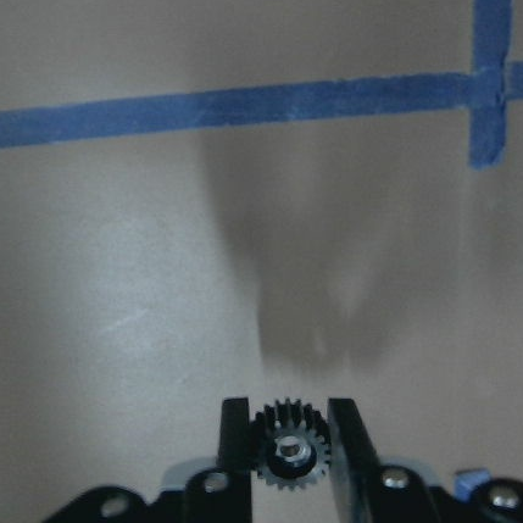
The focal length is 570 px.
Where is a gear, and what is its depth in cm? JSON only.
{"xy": [290, 434], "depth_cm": 15.2}
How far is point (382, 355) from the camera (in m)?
0.177
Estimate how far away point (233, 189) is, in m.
0.163
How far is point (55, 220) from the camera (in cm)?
16.8
